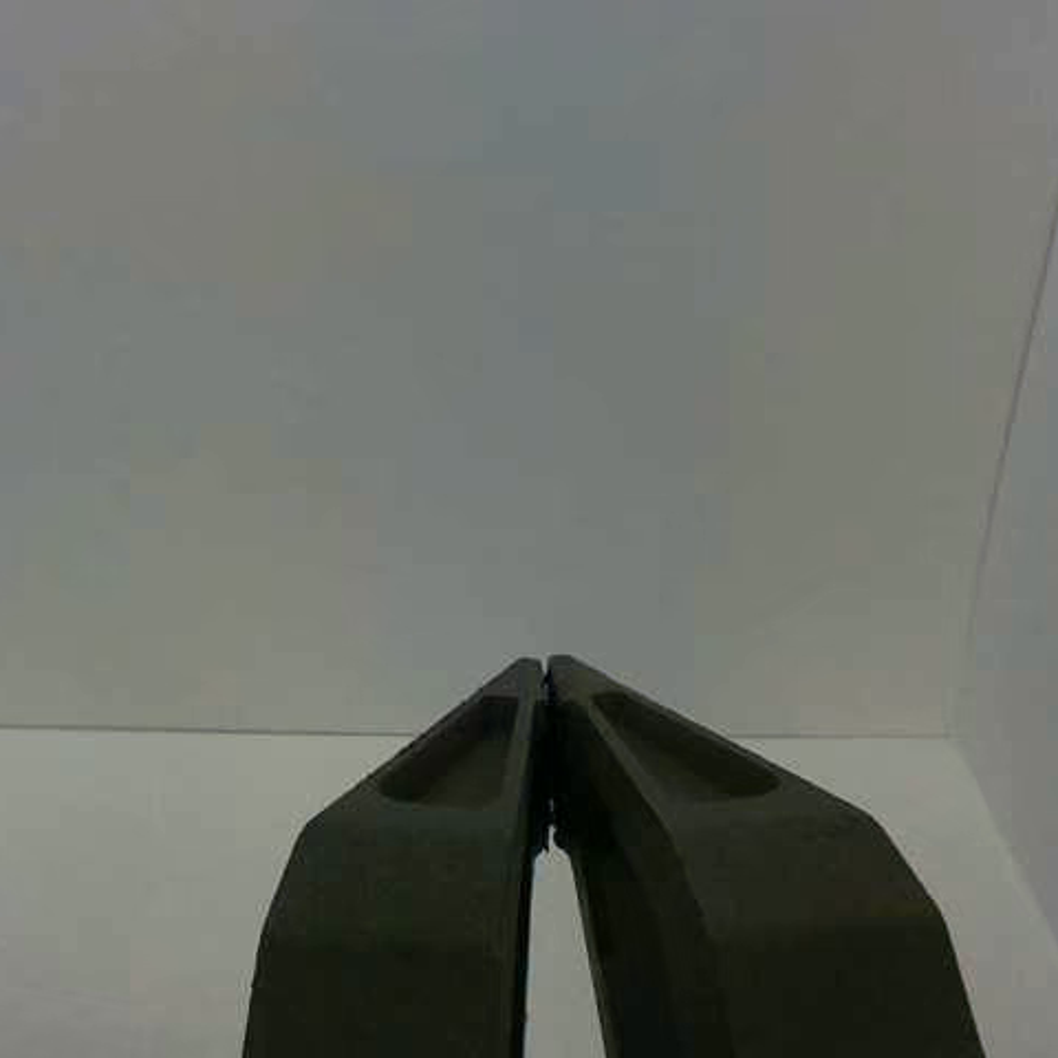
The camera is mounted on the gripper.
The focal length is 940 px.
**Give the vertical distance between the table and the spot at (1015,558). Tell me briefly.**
Its height is 16.0 centimetres.

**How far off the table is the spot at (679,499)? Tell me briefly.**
It's 18.6 centimetres up.

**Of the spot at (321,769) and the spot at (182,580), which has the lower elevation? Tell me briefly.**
The spot at (321,769) is lower.

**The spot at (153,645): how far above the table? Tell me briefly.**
It's 7.3 centimetres up.

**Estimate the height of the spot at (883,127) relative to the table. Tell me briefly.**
Its height is 39.5 centimetres.

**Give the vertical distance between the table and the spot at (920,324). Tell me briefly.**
It's 29.2 centimetres up.

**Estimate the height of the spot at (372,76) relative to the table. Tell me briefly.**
It's 42.6 centimetres up.

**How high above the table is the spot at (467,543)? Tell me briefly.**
Its height is 15.5 centimetres.

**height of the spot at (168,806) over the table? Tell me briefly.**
Its height is 0.0 centimetres.

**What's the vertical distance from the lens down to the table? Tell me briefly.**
The camera is at 44.1 centimetres.

